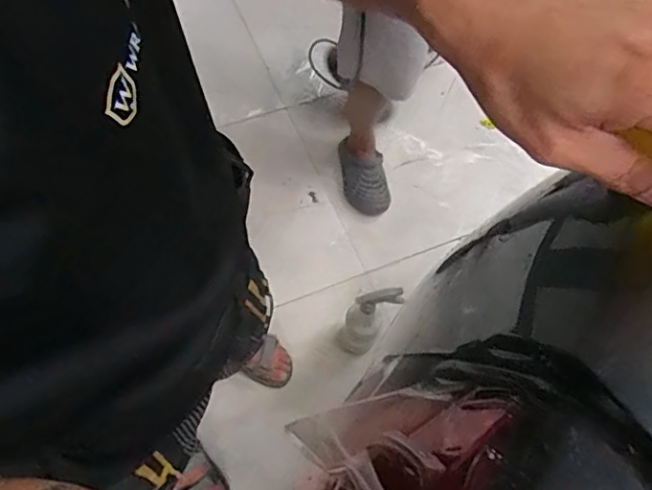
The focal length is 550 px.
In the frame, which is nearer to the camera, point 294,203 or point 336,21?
point 294,203

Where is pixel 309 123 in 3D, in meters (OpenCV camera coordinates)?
(-0.053, -0.400, 1.802)

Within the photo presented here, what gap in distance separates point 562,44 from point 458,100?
1.65 metres

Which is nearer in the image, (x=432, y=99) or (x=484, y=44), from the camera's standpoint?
(x=484, y=44)

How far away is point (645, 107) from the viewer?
191 mm

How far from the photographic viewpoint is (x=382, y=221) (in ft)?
5.33

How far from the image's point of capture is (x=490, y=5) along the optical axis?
0.23 m

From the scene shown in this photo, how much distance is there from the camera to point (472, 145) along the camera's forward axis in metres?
1.74

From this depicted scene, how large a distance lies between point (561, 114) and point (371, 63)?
1.01 meters

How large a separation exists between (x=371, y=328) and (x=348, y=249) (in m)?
0.38

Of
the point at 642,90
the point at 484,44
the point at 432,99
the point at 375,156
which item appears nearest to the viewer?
the point at 642,90

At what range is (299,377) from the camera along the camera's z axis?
137.5 cm

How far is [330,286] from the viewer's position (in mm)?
1519

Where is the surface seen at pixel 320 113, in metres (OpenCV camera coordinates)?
(-0.019, -0.436, 1.822)

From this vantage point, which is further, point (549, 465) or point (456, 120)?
point (456, 120)

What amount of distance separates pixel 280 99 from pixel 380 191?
0.52 m

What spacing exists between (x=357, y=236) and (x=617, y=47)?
4.627 ft

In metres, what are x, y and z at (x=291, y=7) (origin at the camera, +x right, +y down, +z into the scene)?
(-0.116, -0.799, 1.847)

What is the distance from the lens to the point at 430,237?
1599mm

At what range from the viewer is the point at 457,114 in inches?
69.49

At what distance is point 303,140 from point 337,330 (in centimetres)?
66.3

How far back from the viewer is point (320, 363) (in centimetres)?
139.0

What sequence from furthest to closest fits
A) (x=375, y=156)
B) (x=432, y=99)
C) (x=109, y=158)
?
1. (x=432, y=99)
2. (x=375, y=156)
3. (x=109, y=158)
